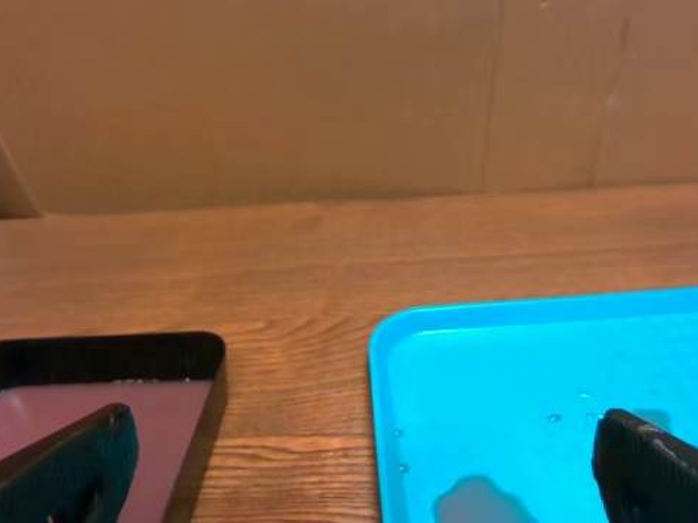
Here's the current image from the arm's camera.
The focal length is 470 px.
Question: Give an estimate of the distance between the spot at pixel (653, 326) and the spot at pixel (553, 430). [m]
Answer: 0.146 meters

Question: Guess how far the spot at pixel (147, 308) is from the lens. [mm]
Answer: 434 millimeters

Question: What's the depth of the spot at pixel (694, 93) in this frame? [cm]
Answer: 53.4 centimeters

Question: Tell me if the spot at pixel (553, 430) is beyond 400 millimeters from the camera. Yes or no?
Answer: no

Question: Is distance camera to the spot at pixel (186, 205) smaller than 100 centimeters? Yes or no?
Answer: yes

